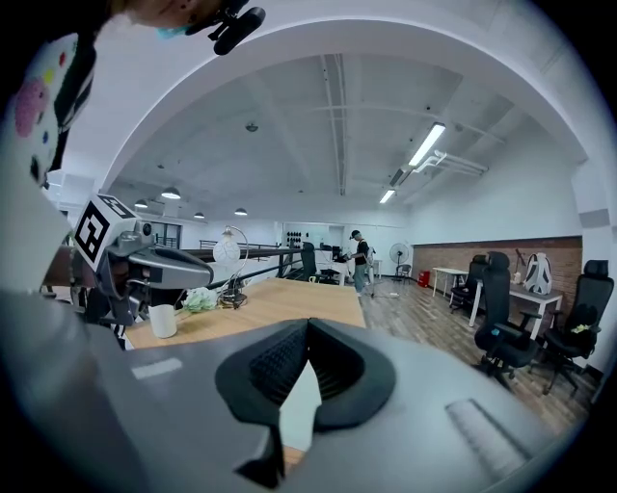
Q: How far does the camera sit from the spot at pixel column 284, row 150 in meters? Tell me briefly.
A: The spot at pixel column 284, row 150 appears at a camera distance of 3.49 m.
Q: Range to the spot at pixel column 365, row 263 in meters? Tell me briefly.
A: The spot at pixel column 365, row 263 sits 3.30 m from the camera.
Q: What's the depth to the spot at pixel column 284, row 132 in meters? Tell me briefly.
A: The depth of the spot at pixel column 284, row 132 is 2.79 m.
